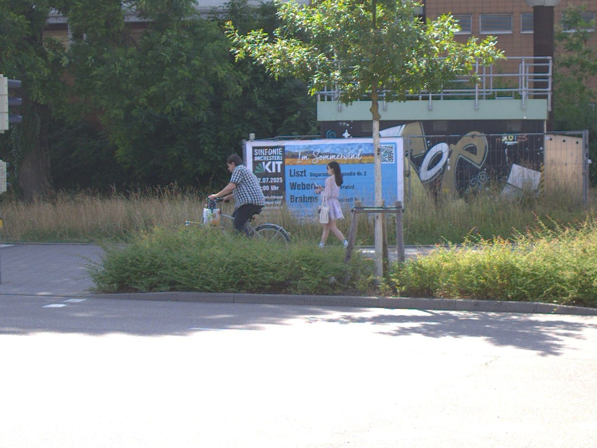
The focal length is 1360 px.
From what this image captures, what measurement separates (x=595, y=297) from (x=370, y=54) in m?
4.20

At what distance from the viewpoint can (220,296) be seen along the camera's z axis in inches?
717

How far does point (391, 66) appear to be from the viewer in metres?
17.3

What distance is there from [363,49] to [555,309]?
401 centimetres

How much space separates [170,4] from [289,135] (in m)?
4.07

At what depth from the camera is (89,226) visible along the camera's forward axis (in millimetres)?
27827

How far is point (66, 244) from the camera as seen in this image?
26720mm

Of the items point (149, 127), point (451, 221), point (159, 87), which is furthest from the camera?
point (149, 127)

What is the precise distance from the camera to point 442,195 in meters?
26.6

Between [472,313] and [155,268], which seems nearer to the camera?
[472,313]

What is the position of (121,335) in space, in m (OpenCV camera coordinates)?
(-1.85, 1.15, 14.19)

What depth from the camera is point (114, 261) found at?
23.4 m

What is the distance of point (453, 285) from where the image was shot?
17.4m

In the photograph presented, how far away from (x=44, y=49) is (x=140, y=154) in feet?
27.8

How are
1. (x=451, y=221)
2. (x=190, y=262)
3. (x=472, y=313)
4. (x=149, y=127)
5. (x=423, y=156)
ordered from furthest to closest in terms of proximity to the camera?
(x=149, y=127) > (x=423, y=156) > (x=451, y=221) > (x=190, y=262) > (x=472, y=313)

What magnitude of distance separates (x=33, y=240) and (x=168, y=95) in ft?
16.2

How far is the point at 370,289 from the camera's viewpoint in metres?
18.0

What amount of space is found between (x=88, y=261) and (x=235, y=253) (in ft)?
18.3

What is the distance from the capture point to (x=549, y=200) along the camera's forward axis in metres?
27.2

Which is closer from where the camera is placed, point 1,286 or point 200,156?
point 1,286

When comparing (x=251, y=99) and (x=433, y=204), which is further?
(x=251, y=99)

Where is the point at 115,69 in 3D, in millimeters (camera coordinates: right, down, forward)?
(-3987, -3337, 29592)

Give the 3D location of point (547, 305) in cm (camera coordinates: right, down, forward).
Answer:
(300, 97, 1658)
